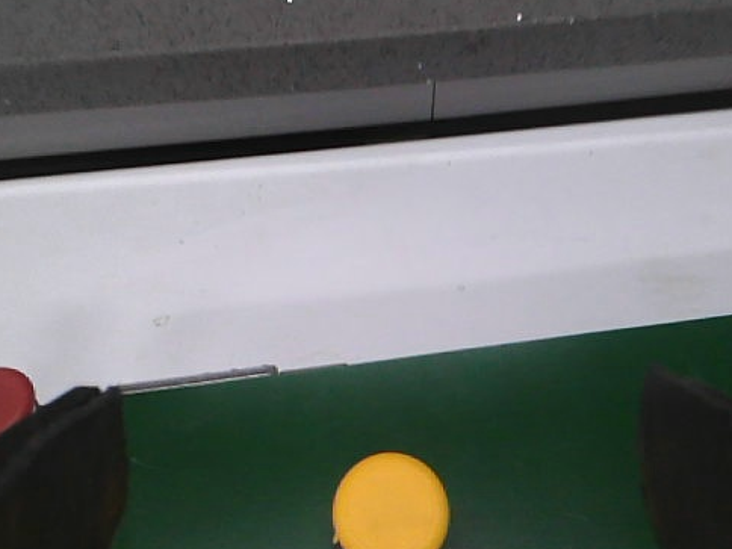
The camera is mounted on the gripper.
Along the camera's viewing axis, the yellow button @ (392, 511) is 10 inches out.
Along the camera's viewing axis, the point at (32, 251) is 18 inches out.
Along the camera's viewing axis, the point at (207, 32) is 17 inches out.
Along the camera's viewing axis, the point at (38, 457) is 3 inches out.
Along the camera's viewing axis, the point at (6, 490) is 3 inches out.
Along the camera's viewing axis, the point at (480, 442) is 13 inches out.
